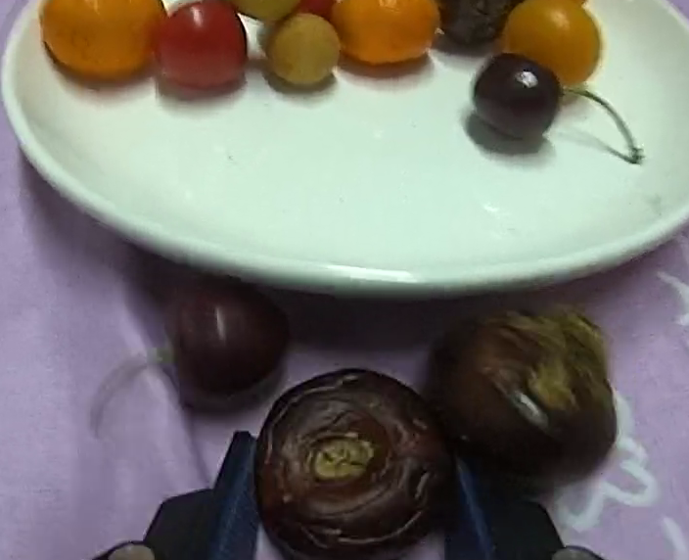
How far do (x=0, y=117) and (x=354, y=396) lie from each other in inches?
6.88

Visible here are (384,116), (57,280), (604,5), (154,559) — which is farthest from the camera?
(604,5)

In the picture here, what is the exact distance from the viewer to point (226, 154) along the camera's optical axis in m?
0.175

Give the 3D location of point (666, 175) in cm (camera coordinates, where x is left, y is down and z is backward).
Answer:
(-9.7, -3.2, -16.2)

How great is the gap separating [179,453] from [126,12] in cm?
13.9

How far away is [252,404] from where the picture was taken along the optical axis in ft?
0.434

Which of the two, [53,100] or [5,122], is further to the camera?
[5,122]

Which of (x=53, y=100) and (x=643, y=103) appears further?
(x=643, y=103)

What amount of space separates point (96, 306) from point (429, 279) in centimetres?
8.6

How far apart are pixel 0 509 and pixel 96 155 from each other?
10.1cm

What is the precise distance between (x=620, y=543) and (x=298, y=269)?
94 millimetres

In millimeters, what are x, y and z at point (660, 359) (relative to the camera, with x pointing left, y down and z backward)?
(-85, 21, -146)

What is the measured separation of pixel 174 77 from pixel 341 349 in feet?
0.347

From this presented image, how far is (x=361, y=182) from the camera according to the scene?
17.1 cm

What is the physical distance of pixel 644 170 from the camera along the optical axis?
6.88 inches

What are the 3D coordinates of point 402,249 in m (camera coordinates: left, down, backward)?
(-0.015, -0.008, -0.156)

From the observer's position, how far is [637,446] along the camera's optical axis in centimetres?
13.1

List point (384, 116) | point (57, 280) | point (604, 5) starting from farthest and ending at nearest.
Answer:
point (604, 5) → point (384, 116) → point (57, 280)

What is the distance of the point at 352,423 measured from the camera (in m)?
0.110

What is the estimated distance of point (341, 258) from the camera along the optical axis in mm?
152

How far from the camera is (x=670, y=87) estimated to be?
7.61 inches

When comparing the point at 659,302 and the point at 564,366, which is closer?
the point at 564,366

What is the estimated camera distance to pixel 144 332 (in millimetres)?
141
